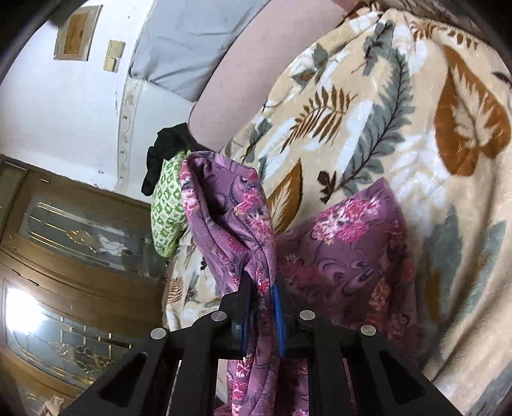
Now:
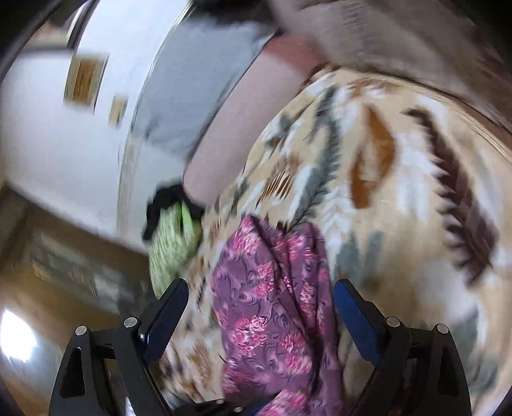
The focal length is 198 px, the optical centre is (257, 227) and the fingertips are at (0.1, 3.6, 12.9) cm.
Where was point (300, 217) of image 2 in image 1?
[359, 169]
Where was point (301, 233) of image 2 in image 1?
[374, 194]
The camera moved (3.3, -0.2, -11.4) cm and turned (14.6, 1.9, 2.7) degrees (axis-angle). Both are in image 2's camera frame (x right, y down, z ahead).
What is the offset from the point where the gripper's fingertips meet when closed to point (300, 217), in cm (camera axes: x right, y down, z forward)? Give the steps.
Match in image 1: (359, 169)
Lens distortion: too large to triangulate
Depth by eye ≈ 32.4 cm
Right of the camera ≈ 7.2 cm
Down from the camera ≈ -1.6 cm
Offset = (right, down, depth) − fingertips = (7.2, -1.6, 32.4) − (0.1, 3.6, 12.9) = (7.1, -5.2, 19.5) cm
Between the fingers? no
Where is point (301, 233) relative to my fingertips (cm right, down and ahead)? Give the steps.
Match in image 1: (374, 194)
Lens distortion: too large to triangulate
Depth by eye ≈ 26.2 cm
Right of the camera = (x − centre x) × depth / focal length = (301 − 257) × 26.2 / 198 = 5.8 cm
Down from the camera = (y − centre y) × depth / focal length = (233 − 227) × 26.2 / 198 = 0.8 cm
Offset = (right, down, depth) − fingertips = (5.8, 0.8, 26.2) − (0.1, 3.6, 12.9) = (5.7, -2.8, 13.3) cm
Between the fingers? no
